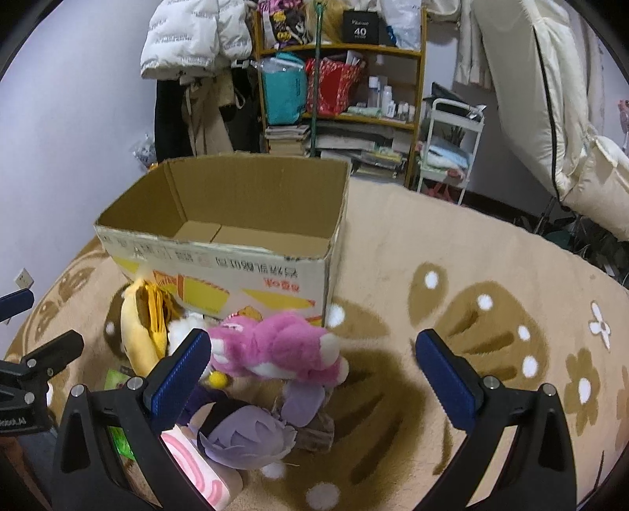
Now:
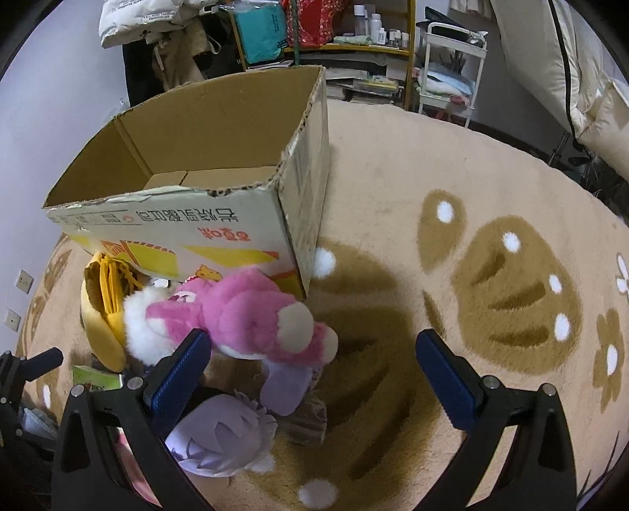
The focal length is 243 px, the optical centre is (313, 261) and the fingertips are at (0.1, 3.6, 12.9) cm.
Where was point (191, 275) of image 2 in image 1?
[234, 312]
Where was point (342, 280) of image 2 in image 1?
[349, 328]
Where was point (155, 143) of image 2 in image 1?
[197, 195]
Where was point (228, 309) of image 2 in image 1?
[281, 335]
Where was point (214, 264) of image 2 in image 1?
[261, 306]
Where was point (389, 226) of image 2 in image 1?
[387, 290]
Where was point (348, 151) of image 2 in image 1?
[358, 226]
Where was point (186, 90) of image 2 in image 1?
[236, 158]
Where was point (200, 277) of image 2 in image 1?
[243, 315]
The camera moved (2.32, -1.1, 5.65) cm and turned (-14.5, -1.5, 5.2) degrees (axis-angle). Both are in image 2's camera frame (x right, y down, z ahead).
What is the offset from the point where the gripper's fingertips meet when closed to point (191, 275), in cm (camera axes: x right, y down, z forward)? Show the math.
Same point in image 1: (234, 312)
Lens distortion: too large to triangulate
Estimated depth ≈ 16.0 cm
Right of the camera ≈ -8.8 cm
Down from the camera ≈ 1.0 cm
Offset = (right, down, depth) - fingertips = (-8.8, 1.0, 16.0) - (0.1, 3.6, 12.9) = (-8.9, -2.6, 3.1) cm
Would closing now pinch that exact spot? no
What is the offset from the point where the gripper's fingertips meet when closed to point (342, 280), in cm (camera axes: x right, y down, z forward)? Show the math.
Same point in image 1: (349, 328)
Lens distortion: too large to triangulate
Estimated depth ≈ 17.9 cm
Right of the camera = (x - centre x) · depth / focal length = (342 - 313) · 17.9 / 243 = 2.1 cm
Down from the camera = (y - centre y) · depth / focal length = (280 - 261) · 17.9 / 243 = 1.4 cm
Offset = (right, down, depth) - fingertips = (2.1, 1.4, 17.9) - (0.1, 3.6, 12.9) = (2.0, -2.2, 5.0) cm
Would closing now pinch that exact spot? no
